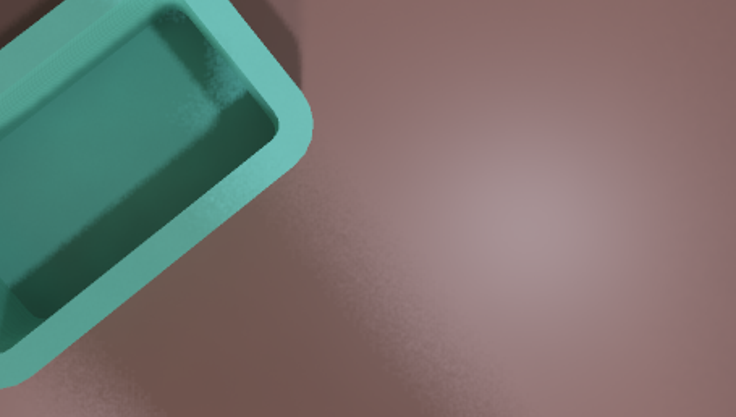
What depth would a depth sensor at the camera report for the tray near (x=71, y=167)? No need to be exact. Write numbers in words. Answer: twenty-two centimetres
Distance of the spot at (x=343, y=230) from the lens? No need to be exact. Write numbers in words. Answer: twenty-three centimetres
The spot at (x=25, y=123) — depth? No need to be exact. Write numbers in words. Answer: twenty-one centimetres
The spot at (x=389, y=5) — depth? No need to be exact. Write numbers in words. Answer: twenty-three centimetres
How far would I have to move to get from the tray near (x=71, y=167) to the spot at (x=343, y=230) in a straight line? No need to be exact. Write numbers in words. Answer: seven centimetres
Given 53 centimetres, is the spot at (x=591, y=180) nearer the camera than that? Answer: yes
